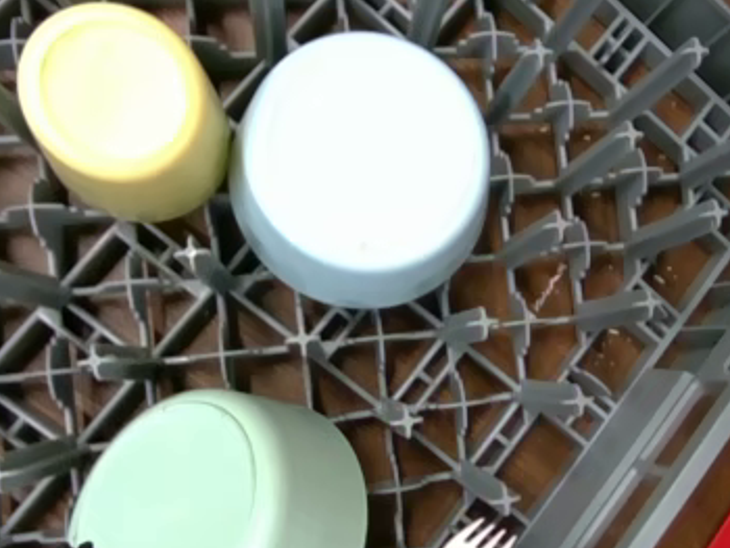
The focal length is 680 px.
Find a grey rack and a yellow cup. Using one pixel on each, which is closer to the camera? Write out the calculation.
Grey rack: at (710, 119), depth ≈ 38.9 cm
Yellow cup: at (115, 92), depth ≈ 21.9 cm
Depths: 21.9 < 38.9
Closer: yellow cup
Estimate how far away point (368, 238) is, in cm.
26.8
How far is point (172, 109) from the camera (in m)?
0.23
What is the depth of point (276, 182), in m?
0.26
